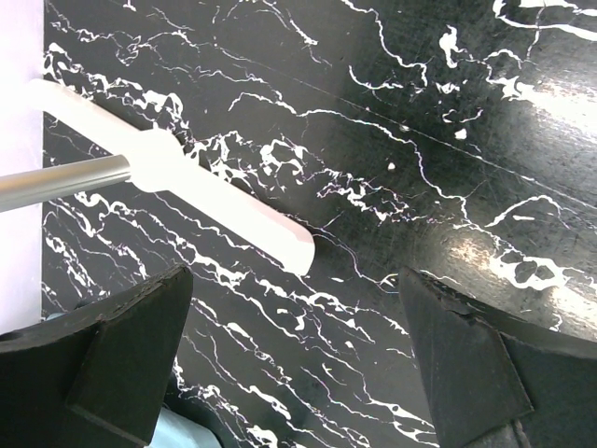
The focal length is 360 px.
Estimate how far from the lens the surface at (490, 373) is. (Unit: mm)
Looks like 81 mm.

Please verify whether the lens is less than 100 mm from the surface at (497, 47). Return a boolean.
false

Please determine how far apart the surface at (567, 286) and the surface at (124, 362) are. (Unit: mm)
Best guess: 248 mm.

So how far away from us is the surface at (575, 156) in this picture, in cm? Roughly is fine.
20 cm from the camera.

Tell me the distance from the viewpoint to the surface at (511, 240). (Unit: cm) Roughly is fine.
23 cm from the camera.

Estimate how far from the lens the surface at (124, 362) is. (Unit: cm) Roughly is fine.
Somewhere near 9 cm.

